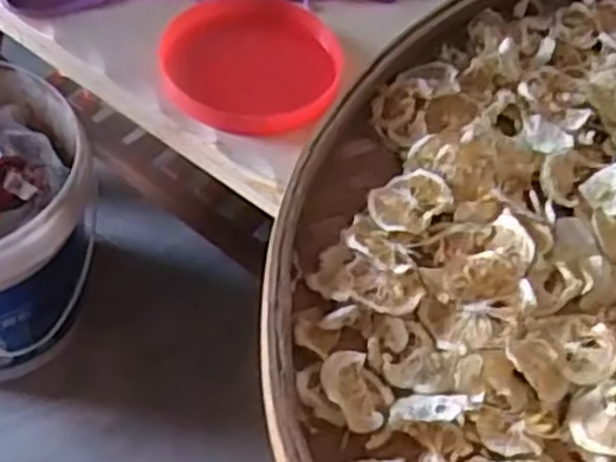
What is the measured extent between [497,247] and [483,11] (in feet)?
0.721

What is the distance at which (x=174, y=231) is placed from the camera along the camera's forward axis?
3.615ft

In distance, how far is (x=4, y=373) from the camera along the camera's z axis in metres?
0.924

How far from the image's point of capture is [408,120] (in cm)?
53.6

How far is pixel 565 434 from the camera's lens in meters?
0.406

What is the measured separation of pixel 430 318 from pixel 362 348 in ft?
0.138

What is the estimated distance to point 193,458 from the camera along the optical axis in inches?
35.13

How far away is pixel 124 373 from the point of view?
94.8cm

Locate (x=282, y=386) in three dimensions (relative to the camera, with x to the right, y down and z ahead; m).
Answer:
(-0.013, 0.076, 0.396)

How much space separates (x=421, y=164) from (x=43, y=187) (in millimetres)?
441

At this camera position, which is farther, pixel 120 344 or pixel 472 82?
pixel 120 344

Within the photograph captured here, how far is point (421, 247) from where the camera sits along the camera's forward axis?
0.479 metres

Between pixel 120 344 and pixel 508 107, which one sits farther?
pixel 120 344

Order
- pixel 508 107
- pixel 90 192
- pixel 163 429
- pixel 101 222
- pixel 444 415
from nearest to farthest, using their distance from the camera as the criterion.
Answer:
pixel 444 415, pixel 508 107, pixel 90 192, pixel 163 429, pixel 101 222

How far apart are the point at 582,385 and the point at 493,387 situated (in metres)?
0.046

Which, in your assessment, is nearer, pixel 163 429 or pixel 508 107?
pixel 508 107

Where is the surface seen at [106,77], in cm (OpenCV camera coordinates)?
(-14.5, -11.1, 56.9)

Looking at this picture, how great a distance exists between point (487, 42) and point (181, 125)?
0.228 metres

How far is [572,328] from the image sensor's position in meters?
0.443

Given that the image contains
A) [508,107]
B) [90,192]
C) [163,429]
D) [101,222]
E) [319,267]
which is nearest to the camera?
[319,267]

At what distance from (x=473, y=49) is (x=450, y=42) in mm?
17

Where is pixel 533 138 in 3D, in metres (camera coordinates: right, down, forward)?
(0.143, -0.059, 0.525)

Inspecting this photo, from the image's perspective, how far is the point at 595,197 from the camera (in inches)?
19.34
